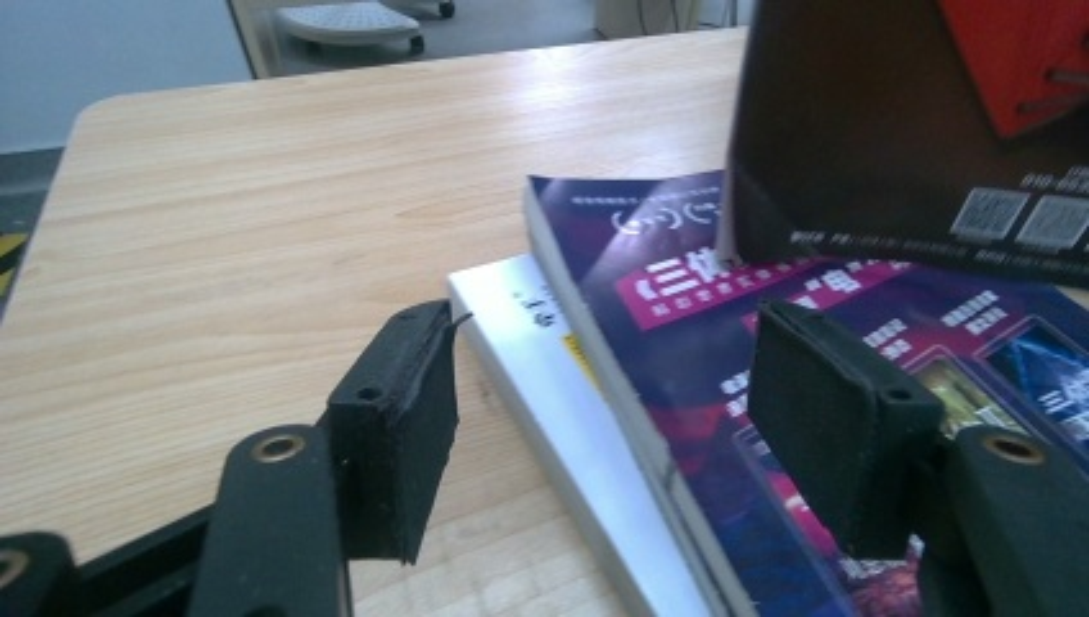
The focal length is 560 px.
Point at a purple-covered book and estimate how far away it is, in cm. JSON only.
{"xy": [984, 335], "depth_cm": 19.4}
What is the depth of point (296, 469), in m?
0.062
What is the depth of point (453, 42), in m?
1.758
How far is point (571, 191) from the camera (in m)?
0.227
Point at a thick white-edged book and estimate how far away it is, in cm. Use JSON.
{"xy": [514, 330], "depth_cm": 20.3}
